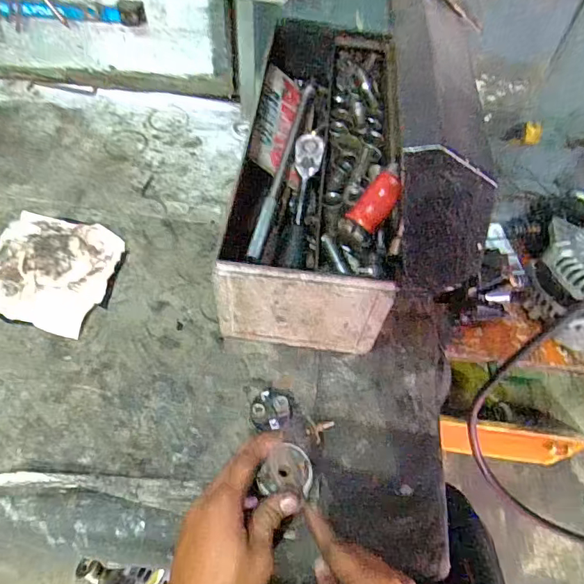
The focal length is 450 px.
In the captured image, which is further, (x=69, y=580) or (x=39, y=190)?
(x=69, y=580)

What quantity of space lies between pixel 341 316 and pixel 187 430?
212 mm

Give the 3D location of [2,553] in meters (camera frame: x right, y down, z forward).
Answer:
(-0.575, 0.520, 0.903)

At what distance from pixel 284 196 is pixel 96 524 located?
0.445 meters

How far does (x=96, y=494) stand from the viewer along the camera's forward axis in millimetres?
462

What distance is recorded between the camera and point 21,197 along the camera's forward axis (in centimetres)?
68.6

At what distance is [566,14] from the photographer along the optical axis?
0.717m

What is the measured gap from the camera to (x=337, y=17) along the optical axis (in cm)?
74.8

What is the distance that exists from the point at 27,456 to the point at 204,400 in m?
0.192

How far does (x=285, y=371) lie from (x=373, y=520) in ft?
0.611

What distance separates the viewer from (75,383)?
530mm

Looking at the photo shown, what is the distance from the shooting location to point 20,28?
2.469ft

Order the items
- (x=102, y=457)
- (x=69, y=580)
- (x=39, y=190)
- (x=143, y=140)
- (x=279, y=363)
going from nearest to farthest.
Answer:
(x=102, y=457) → (x=279, y=363) → (x=39, y=190) → (x=143, y=140) → (x=69, y=580)

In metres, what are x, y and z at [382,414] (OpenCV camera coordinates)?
(0.104, 0.141, 0.524)

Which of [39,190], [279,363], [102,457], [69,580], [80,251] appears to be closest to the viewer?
[102,457]

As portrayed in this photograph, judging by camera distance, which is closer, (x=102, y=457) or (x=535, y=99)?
(x=102, y=457)

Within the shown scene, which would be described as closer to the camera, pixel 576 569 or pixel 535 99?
pixel 535 99

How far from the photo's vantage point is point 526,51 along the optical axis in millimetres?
778

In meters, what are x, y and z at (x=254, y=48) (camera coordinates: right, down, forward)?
(-0.054, -0.355, 0.663)

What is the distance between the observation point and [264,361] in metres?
0.557

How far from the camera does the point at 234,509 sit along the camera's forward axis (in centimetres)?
35.9

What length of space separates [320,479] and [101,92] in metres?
0.776

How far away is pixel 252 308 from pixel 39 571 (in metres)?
0.800
